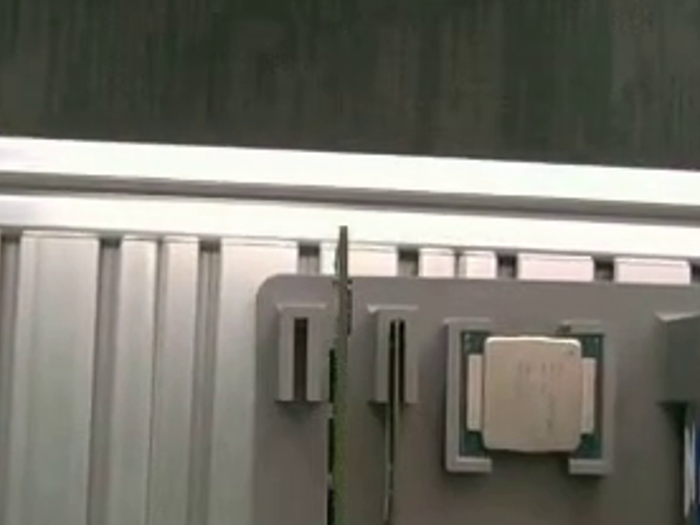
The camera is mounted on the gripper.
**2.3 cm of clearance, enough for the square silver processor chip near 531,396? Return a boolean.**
false

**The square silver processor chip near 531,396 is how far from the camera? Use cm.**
About 38 cm.

